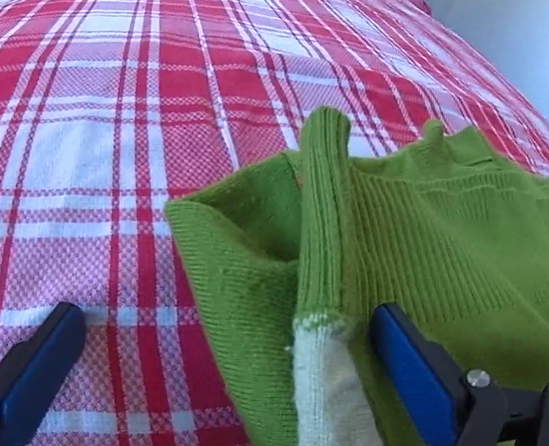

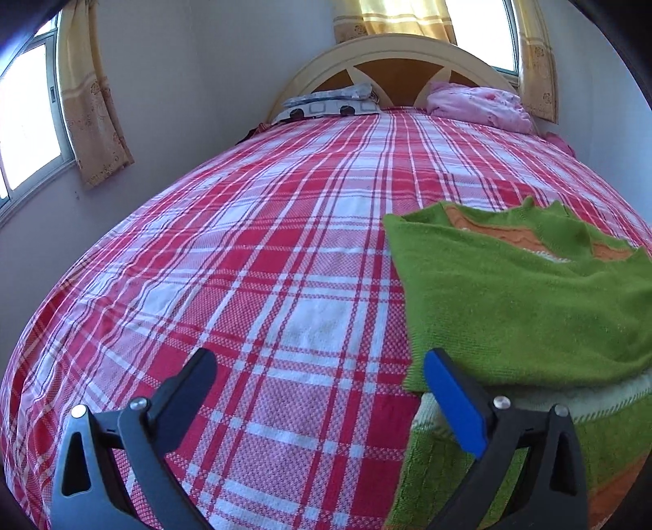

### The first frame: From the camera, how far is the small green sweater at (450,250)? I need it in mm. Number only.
141

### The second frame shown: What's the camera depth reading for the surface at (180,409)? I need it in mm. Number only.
70

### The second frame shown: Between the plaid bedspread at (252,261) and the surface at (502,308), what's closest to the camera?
surface at (502,308)

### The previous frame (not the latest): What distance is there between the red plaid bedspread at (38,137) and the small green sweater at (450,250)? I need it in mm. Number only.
201

